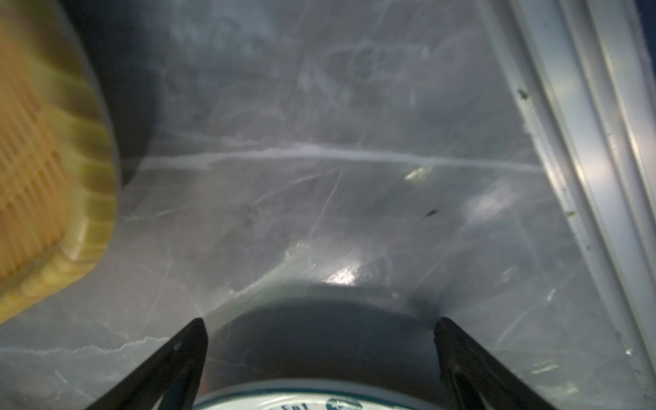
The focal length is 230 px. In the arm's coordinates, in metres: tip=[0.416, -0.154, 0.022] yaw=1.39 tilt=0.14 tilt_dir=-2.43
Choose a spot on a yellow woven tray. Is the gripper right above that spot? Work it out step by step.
Yellow woven tray: pixel (71, 195)
Where the gripper would land: (324, 314)
Offset right in the image ≈ -0.069 m
Offset up in the image ≈ 0.059 m
Image right, in the arm's axes = (cos(yaw), sin(yaw)) = (cos(1.39), sin(1.39)) = (0.180, 0.984)
Image up, in the arm's axes = (-sin(yaw), cos(yaw)) = (-0.984, 0.180)
Move = offset right * image right + offset up * image up = -0.069 * (0.180, 0.984) + 0.059 * (-0.984, 0.180) = (-0.070, -0.057) m
Target = tip + move = (0.416, -0.154) + (-0.070, -0.057) = (0.346, -0.211) m
Length of the move = sqrt((-0.070)^2 + (-0.057)^2) = 0.090 m
Lined up (within 0.02 m)? 0.090 >= 0.02, so no
